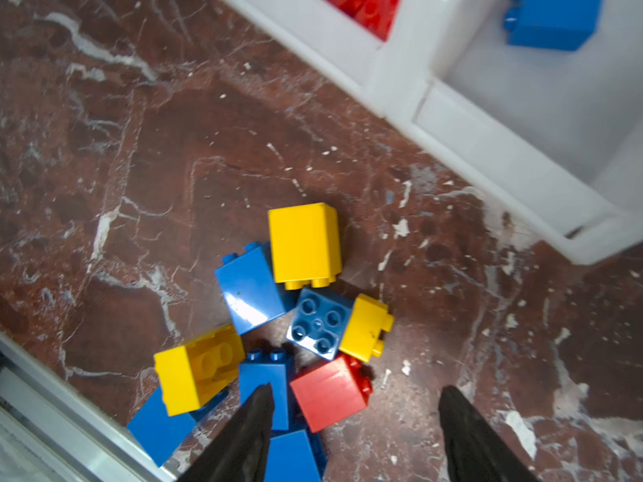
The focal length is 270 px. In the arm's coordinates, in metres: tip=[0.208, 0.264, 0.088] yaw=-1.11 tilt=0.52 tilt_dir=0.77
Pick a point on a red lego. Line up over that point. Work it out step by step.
Red lego: at (330, 390)
Spot straight below the gripper: (374, 338)
Error right in the picture ≈ -0.026 m
Error up in the picture ≈ -0.030 m
Picture right, in the arm's axes = (cos(yaw), sin(yaw)) = (cos(-1.11), sin(-1.11)) = (0.445, -0.896)
Picture up, in the arm's axes = (-sin(yaw), cos(yaw)) = (0.896, 0.445)
Move = error right × picture right + error up × picture up = -0.026 × (0.445, -0.896) + (-0.030) × (0.896, 0.445) = (-0.038, 0.010) m
Goal = tip + move = (0.208, 0.264) + (-0.038, 0.010) = (0.170, 0.274) m
Length of the move = √((-0.038)² + 0.010²) = 0.039 m
Lined up to begin with (within 0.02 m)? 0.039 ≥ 0.02, so no
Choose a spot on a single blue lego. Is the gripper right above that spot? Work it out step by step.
Single blue lego: at (552, 22)
Spot straight below the gripper: (374, 338)
Error right in the picture ≈ 0.092 m
Error up in the picture ≈ 0.158 m
Picture right, in the arm's axes = (cos(yaw), sin(yaw)) = (cos(-1.11), sin(-1.11)) = (0.445, -0.896)
Picture up, in the arm's axes = (-sin(yaw), cos(yaw)) = (0.896, 0.445)
Move = error right × picture right + error up × picture up = 0.092 × (0.445, -0.896) + 0.158 × (0.896, 0.445) = (0.183, -0.012) m
Goal = tip + move = (0.208, 0.264) + (0.183, -0.012) = (0.391, 0.252) m
Length of the move = √(0.183² + (-0.012)²) = 0.183 m
Lined up (within 0.02 m)? 0.183 ≥ 0.02, so no
